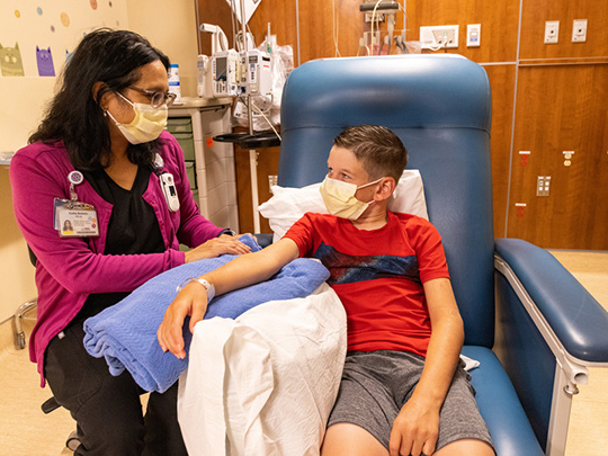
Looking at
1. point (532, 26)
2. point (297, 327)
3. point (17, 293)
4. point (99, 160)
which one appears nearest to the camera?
point (297, 327)

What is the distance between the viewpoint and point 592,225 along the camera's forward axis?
10.6ft

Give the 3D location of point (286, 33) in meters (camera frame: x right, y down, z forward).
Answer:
(-0.11, -1.25, 3.39)

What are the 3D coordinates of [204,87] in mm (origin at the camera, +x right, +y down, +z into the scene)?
(-608, -859, 3210)

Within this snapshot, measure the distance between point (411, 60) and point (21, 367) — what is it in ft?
6.44

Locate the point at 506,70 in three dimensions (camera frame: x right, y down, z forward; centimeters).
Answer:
(120, -93, 316)

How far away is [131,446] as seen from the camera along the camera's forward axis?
1118 mm

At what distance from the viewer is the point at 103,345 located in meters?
0.93

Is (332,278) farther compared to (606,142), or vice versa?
(606,142)

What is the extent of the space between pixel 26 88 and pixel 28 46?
0.21m

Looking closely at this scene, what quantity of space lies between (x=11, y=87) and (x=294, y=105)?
58.3 inches

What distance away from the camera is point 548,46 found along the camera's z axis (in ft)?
10.1

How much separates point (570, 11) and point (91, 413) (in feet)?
10.4

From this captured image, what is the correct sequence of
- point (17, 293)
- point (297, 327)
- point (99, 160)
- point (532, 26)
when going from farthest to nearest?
point (532, 26)
point (17, 293)
point (99, 160)
point (297, 327)

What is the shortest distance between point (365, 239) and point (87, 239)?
657 mm

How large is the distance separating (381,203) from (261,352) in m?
0.58

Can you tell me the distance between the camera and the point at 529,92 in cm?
315

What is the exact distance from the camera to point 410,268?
125cm

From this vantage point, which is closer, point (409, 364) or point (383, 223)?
point (409, 364)

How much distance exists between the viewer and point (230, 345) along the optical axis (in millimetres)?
864

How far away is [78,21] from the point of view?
2838 mm

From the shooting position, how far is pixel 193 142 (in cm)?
303
